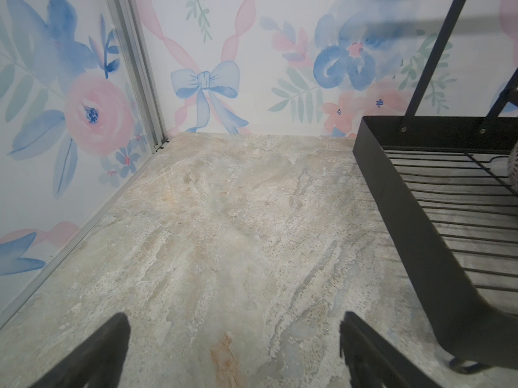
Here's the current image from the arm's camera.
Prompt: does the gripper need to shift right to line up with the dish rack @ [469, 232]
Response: Yes

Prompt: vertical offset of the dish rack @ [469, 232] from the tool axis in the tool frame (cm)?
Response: Down: 5 centimetres

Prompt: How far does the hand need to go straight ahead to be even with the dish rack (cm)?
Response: 13 centimetres

